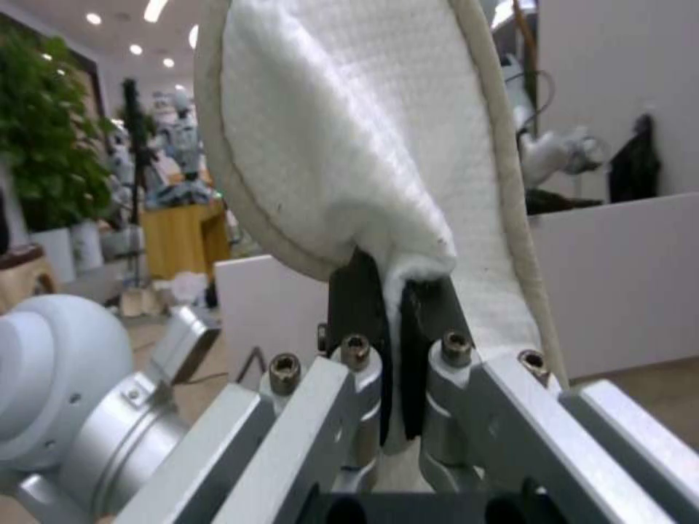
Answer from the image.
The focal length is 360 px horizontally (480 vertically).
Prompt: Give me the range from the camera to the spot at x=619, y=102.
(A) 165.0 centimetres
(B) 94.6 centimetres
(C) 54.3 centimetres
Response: (A) 165.0 centimetres

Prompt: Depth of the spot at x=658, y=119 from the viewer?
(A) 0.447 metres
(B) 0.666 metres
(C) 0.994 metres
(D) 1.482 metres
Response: (D) 1.482 metres

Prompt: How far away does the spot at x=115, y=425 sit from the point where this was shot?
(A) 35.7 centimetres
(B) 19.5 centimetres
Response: (B) 19.5 centimetres

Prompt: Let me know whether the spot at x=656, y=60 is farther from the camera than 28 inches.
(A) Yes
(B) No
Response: (A) Yes

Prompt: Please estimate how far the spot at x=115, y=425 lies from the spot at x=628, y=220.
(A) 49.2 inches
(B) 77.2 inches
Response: (A) 49.2 inches

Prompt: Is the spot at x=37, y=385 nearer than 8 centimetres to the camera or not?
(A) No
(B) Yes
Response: (A) No

